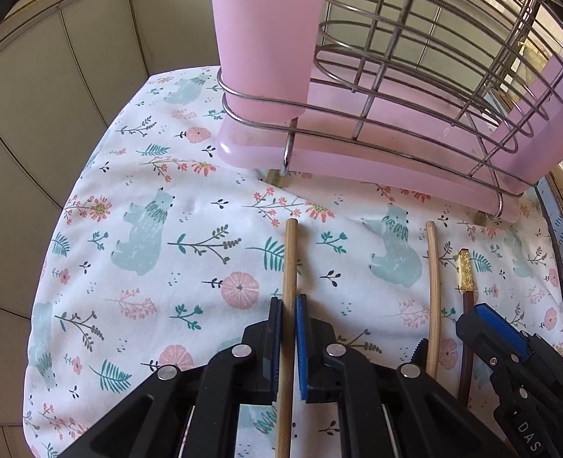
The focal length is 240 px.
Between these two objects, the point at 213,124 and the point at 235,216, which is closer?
the point at 235,216

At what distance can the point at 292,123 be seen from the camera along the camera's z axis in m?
0.139

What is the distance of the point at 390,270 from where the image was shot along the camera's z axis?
5.37 inches

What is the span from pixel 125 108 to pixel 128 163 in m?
0.092

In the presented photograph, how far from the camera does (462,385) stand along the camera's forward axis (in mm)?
99

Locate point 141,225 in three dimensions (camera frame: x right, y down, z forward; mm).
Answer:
(-94, -4, 144)

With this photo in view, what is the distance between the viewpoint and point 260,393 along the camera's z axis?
6.3cm

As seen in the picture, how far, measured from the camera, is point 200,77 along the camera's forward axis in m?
0.219

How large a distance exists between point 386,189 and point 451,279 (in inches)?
3.22

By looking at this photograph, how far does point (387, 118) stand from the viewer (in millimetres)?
151

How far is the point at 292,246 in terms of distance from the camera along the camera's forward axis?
0.136 m

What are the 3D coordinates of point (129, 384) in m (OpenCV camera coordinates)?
(-0.086, 0.085, 0.094)

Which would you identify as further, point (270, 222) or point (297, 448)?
point (270, 222)

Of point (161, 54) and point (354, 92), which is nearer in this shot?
point (354, 92)

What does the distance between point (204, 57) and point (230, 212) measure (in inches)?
38.00

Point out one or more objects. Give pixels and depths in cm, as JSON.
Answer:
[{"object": "wooden chopstick", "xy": [289, 265], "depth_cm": 13.1}]

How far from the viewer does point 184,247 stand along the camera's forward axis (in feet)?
0.455

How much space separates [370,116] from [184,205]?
14.3 cm
